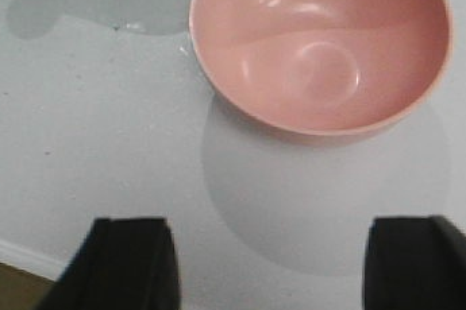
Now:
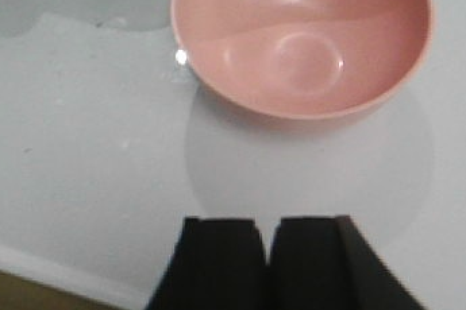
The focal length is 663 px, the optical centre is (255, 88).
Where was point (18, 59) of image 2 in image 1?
[36, 64]
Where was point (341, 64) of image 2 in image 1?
[358, 74]
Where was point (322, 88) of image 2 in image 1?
[338, 98]
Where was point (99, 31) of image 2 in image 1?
[116, 36]
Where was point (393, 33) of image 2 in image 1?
[410, 44]
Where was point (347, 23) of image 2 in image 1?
[364, 33]
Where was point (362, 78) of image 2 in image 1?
[378, 90]
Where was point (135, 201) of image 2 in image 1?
[152, 209]
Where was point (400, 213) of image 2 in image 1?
hidden
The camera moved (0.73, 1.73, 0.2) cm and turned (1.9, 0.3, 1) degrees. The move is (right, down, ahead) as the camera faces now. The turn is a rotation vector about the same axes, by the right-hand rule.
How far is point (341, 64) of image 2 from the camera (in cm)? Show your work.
Match in image 1: (358, 74)
Lens distortion: small
Corrected for the turn = (358, 74) rotated by (-1.9, -0.3, -1) degrees = (354, 94)
Parallax in y = 94 - 64 = 30 px
Pixels from centre = 94 - 88 = 6 px
Depth = (focal length * move down - pixels from centre * move ahead) / parallax = (663 * 1.73 - 6 * 0.2) / 30 = (1146.99 - 1.2) / 30 = 1145.79 / 30 = 38.2 cm
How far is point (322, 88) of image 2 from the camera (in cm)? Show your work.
Match in image 1: (338, 98)
Lens distortion: small
Corrected for the turn = (338, 98) rotated by (-1.9, -0.3, -1) degrees = (335, 119)
Parallax in y = 119 - 88 = 31 px
Pixels from centre = 119 - 88 = 31 px
Depth = (focal length * move down - pixels from centre * move ahead) / parallax = (663 * 1.73 - 31 * 0.2) / 31 = (1146.99 - 6.2) / 31 = 1140.79 / 31 = 36.8 cm
